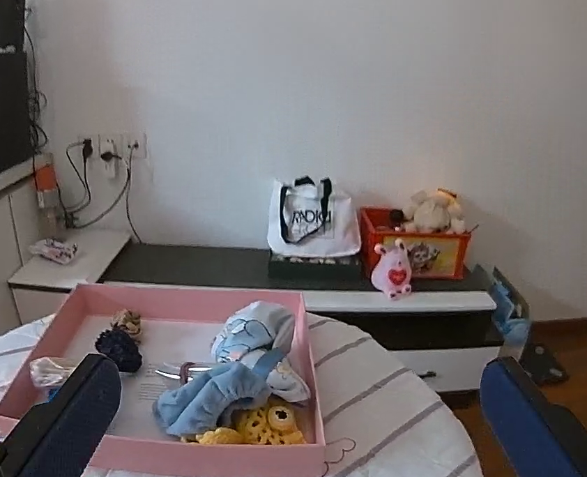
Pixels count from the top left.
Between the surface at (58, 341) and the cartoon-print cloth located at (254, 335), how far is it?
Approx. 23.3 cm.
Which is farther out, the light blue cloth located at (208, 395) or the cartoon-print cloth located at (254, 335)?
The cartoon-print cloth.
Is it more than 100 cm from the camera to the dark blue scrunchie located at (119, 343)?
No.
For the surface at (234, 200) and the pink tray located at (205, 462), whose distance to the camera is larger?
The surface at (234, 200).
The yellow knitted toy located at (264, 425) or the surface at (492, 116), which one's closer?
The yellow knitted toy located at (264, 425).
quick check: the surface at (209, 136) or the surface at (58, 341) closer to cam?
The surface at (58, 341).
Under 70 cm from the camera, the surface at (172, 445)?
Yes.
